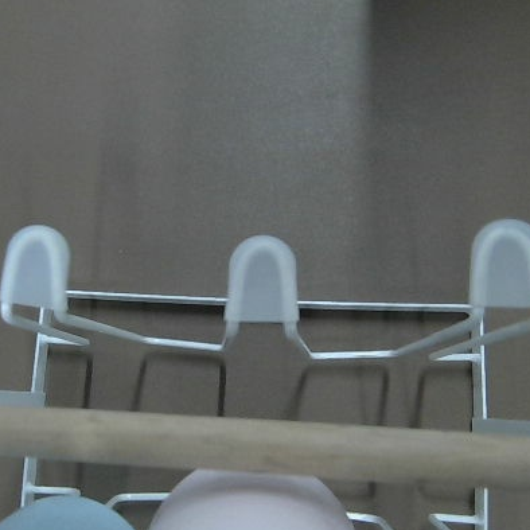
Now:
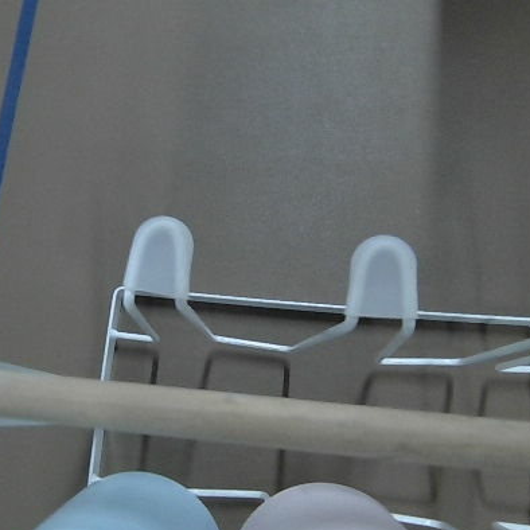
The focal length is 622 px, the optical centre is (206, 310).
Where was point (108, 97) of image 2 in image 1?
[34, 95]
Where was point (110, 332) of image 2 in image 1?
[40, 338]
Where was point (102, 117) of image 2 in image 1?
[29, 116]
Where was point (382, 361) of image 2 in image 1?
[314, 356]
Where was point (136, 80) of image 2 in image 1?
[62, 75]
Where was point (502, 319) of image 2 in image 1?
[437, 306]
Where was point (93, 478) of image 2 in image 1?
[27, 488]
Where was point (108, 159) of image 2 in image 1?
[36, 159]
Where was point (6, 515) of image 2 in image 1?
out of view
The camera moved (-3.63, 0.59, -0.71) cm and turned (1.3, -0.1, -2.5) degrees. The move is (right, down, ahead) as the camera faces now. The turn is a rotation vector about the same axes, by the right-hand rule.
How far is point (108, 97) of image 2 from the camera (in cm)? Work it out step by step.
Same point in image 1: (34, 95)
Lens distortion: small
With the camera's turn undone = (34, 95) rotated by (-1.3, 0.1, 2.5) degrees = (46, 104)
Parallax in x = 46 - 108 = -62 px
Pixels from centre = 46 - 206 = -160 px
Depth = (focal length * move right - pixels from centre * move ahead) / parallax = (622 * (-3.63) - (-160) * (-0.71)) / (-62) = (-2257.86 - 113.6) / (-62) = -2371.46 / (-62) = 38.2 cm
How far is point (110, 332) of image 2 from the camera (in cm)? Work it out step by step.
Same point in image 1: (40, 338)
Lens distortion: small
With the camera's turn undone = (40, 338) rotated by (-1.3, 0.1, 2.5) degrees = (40, 345)
Parallax in x = 40 - 110 = -70 px
Pixels from centre = 40 - 206 = -166 px
Depth = (focal length * move right - pixels from centre * move ahead) / parallax = (622 * (-3.63) - (-166) * (-0.71)) / (-70) = (-2257.86 - 117.86) / (-70) = -2375.72 / (-70) = 33.9 cm
